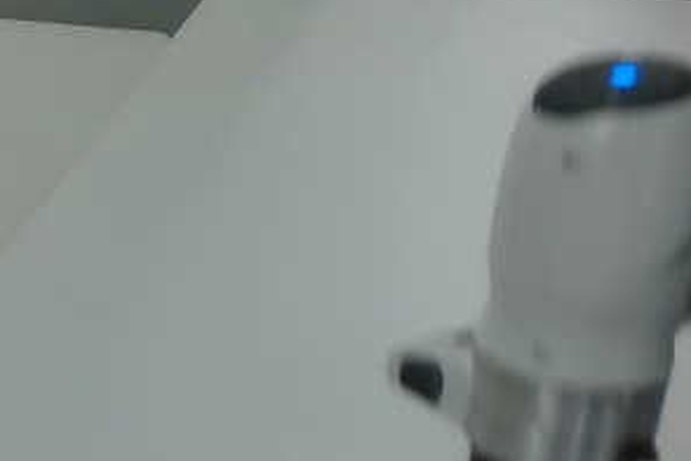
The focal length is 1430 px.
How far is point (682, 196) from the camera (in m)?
0.590
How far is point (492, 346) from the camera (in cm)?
64.3
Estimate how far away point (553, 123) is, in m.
0.594
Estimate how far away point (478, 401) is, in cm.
65.9
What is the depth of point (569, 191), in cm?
59.1
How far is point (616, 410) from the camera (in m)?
0.625
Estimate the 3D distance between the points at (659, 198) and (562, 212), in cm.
3.8
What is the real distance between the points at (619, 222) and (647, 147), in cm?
3.2
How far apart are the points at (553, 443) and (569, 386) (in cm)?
2.8
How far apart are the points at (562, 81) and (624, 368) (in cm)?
12.5
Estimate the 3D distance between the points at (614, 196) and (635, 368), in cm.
8.1
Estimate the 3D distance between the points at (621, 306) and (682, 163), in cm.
6.4
